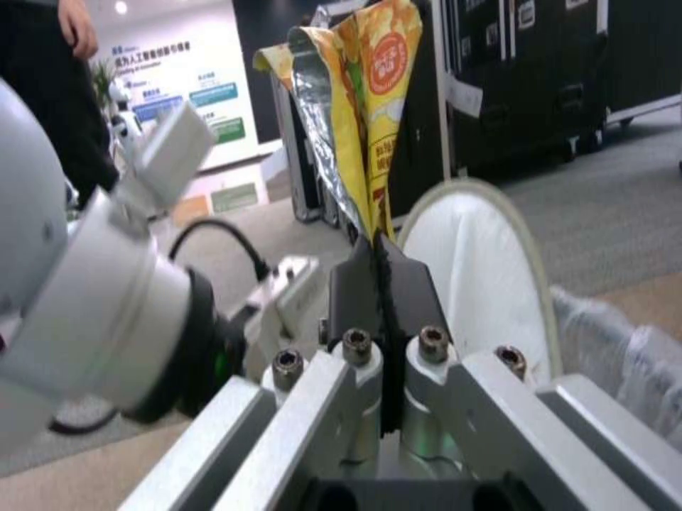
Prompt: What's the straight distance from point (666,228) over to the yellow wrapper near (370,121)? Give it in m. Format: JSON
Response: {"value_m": 1.344}

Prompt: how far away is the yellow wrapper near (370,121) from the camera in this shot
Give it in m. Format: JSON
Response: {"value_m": 0.125}

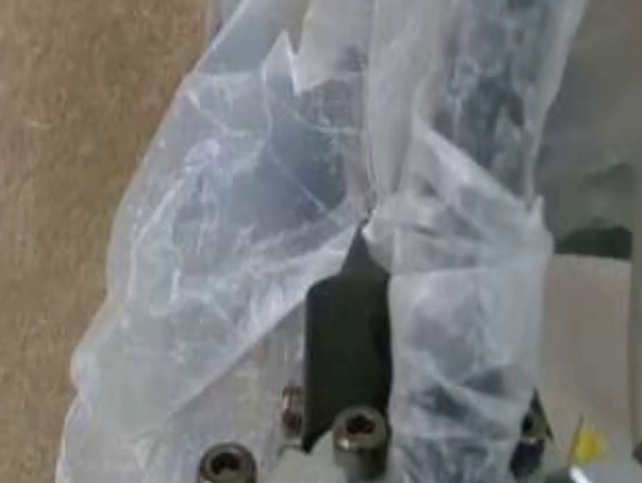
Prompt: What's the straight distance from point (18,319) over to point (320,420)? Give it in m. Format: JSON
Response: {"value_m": 0.346}

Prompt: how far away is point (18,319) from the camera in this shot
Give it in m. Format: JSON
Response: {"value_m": 0.405}

